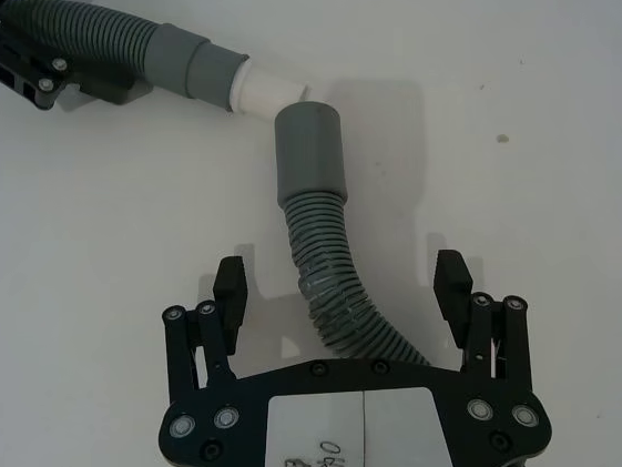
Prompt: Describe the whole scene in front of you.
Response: A grey corrugated hose with a smooth end lies on a pale surface between the open black fingers of my gripper. Another grey hose with a white end piece comes in from the upper left, next to part of a black mechanism. The rest of the surface is mostly bare, with a few small marks.

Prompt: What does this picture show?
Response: It shows a black two-fingered gripper over a pale surface, with two grey ribbed hoses whose ends are close together.

Prompt: Say the depth of the point at pixel (x=362, y=439). [centimeters] No need to be exact. Say it as you would aloud.
Response: Ten centimetres

Prompt: If I'm looking through this camera, how far away is pixel (x=48, y=69) (centimeters)? No need to be exact. Say it as you would aloud.
Response: Fourteen centimetres

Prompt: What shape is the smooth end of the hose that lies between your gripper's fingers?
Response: Roughly cylindrical

Prompt: whats closer to the camera pixel (x=573, y=21) or pixel (x=213, y=406)
Response: Pixel (x=213, y=406)

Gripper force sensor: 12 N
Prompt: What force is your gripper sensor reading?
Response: My gripper force sensor reads 12 N.

